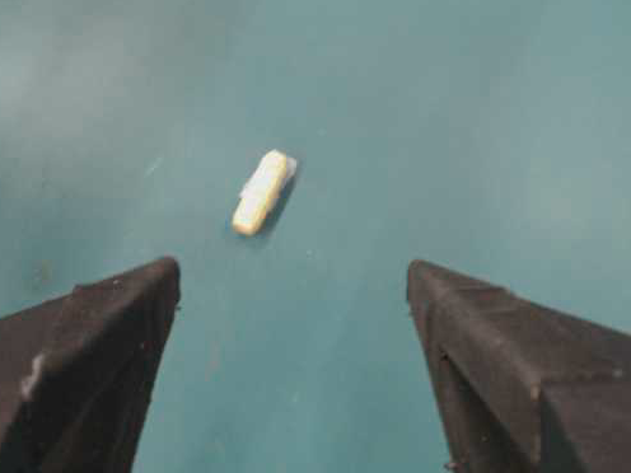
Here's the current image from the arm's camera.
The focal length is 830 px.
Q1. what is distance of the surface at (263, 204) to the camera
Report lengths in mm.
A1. 237 mm

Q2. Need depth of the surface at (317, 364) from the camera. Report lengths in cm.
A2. 23.2 cm

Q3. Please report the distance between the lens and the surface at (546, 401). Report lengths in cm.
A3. 8.4 cm

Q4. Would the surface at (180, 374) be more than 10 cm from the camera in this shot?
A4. yes

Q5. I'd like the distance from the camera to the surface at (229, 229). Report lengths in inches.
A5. 9.4 in

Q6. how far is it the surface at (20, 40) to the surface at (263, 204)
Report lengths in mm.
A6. 90 mm

